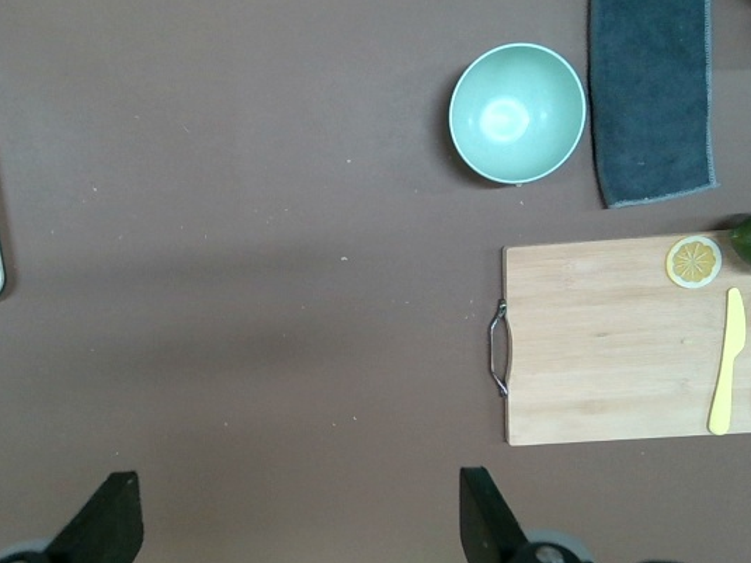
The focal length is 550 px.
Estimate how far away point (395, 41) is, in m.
0.573
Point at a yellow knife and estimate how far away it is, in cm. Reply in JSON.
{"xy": [734, 327], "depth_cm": 60.3}
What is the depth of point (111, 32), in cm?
58.2
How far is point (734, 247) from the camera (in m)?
0.559
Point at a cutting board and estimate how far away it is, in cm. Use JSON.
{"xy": [616, 347], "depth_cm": 61.3}
